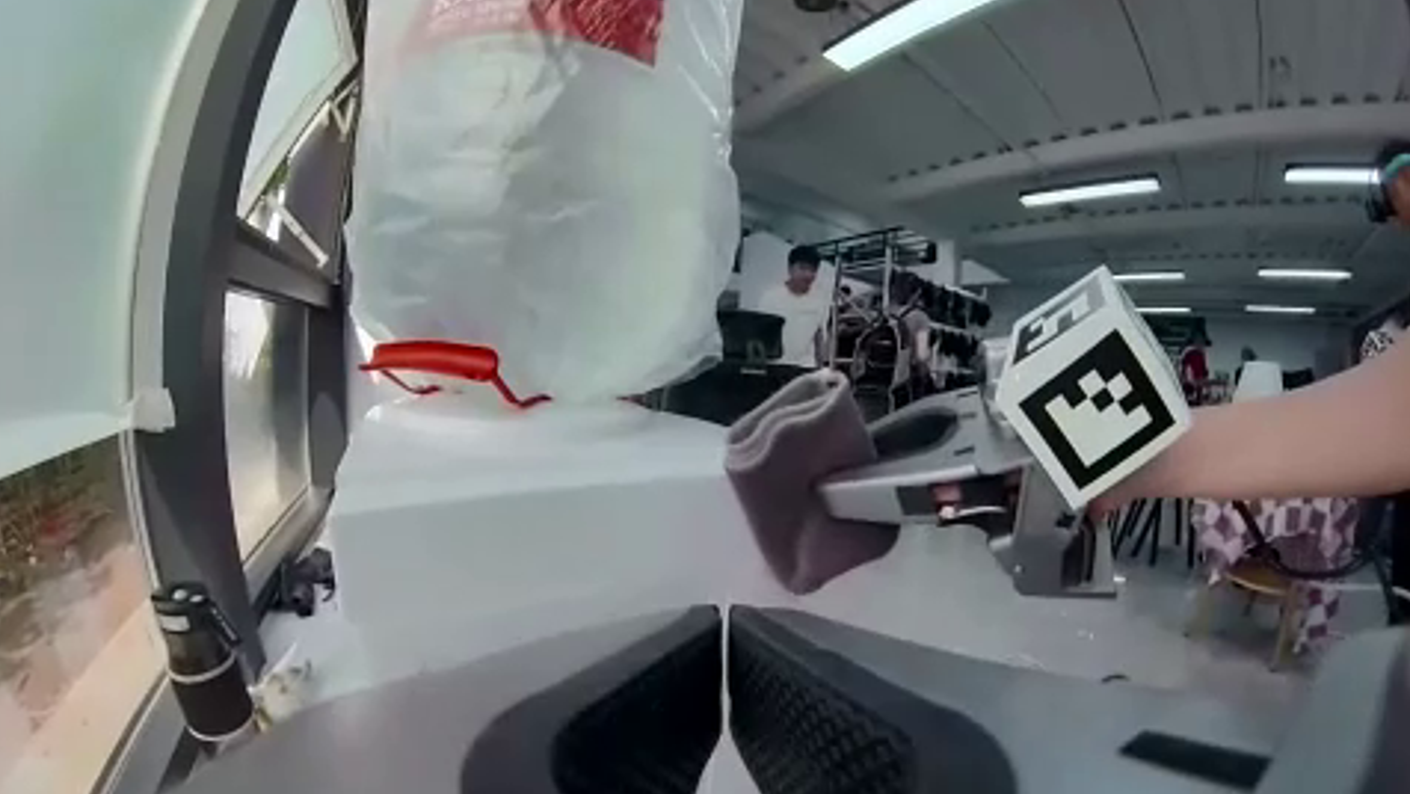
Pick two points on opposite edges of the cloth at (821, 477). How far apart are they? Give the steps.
Real span ≈ 8.2 cm
Opposite edges: (741, 511), (872, 456)
Span in pixels = √((872 − 741)² + (511 − 456)²) = 142 px
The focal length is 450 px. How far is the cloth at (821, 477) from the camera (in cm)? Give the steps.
Depth = focal length × real span / span in pixels = 450 × 8.2 / 142 = 26.0 cm
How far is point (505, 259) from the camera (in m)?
0.212
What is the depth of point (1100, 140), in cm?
251.1
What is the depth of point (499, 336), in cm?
22.7
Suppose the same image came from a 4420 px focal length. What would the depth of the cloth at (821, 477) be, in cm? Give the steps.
Depth = focal length × real span / span in pixels = 4420 × 8.2 / 142 = 255.2 cm
